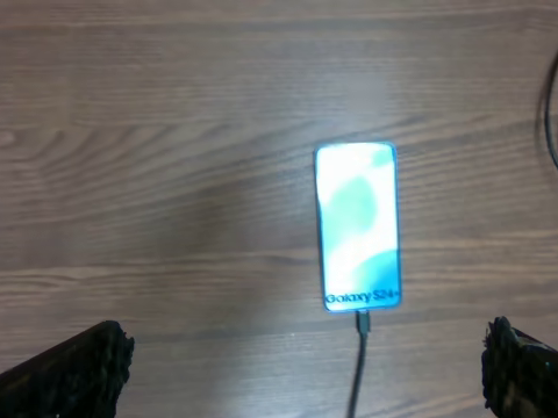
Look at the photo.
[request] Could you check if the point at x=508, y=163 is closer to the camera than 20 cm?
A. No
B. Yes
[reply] A
